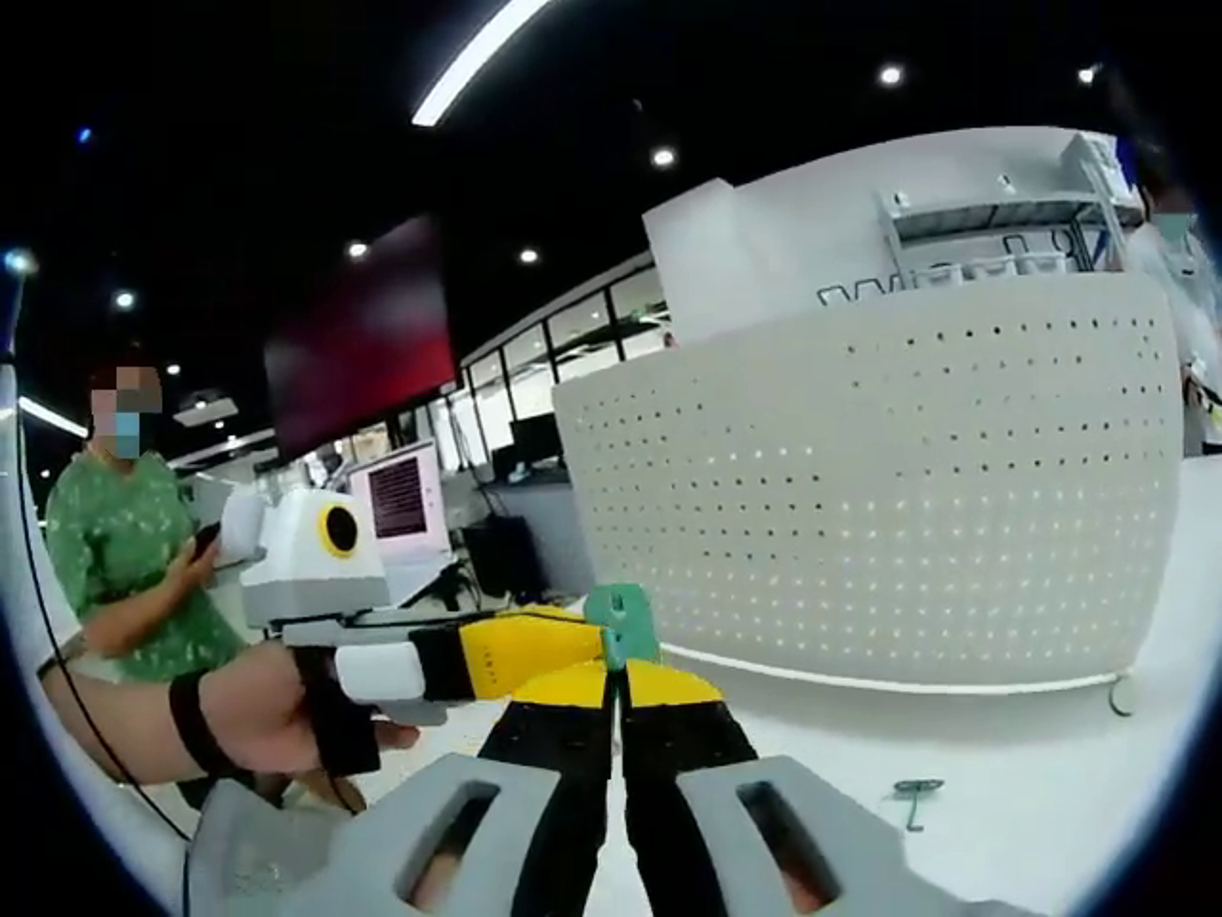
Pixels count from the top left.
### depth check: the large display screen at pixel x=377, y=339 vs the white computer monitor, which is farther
The white computer monitor.

